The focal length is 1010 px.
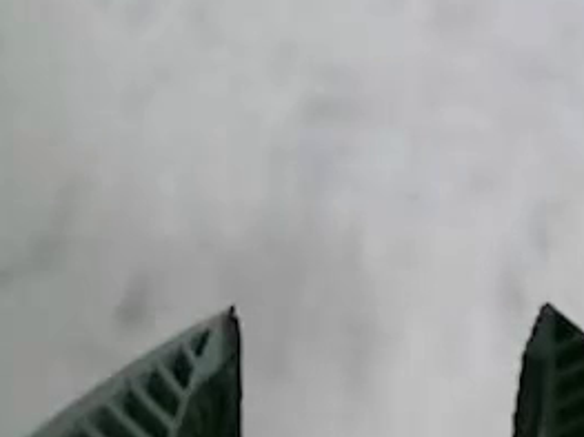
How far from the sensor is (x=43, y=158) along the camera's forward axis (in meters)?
0.181

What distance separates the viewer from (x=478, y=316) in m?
0.165

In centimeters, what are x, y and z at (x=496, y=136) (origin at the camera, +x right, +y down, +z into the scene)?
(3.5, -1.4, 17.1)

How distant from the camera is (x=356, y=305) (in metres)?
0.168

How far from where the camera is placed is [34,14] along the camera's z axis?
0.187 metres

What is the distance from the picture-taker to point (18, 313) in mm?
176

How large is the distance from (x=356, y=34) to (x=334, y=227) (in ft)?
0.115

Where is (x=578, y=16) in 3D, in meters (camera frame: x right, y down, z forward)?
(0.049, -0.035, 0.173)

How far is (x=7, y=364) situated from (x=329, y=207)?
0.061 m

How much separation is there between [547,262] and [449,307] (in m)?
0.017

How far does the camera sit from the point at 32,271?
177 millimetres

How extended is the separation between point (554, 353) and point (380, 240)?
5.5 cm

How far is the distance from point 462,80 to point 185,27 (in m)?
0.051

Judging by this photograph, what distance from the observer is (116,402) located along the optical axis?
10.8cm

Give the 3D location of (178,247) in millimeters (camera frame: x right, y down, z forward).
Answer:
(-20, 5, 174)

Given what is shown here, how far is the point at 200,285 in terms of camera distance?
17.3 centimetres

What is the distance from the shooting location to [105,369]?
0.563 feet

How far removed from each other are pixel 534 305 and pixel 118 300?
69mm
